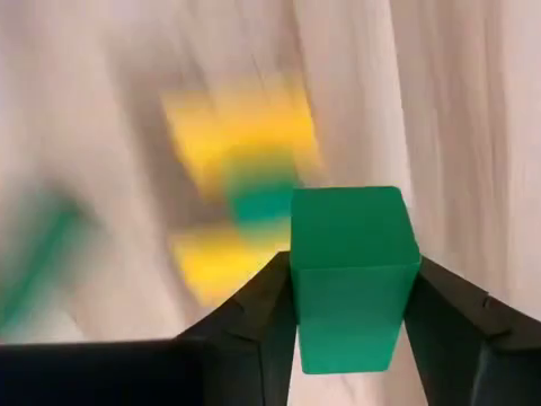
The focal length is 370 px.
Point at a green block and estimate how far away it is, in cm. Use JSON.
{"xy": [354, 248], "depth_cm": 8.4}
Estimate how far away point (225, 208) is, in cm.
19.2
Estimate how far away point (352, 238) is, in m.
0.086
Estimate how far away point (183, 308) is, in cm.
20.2
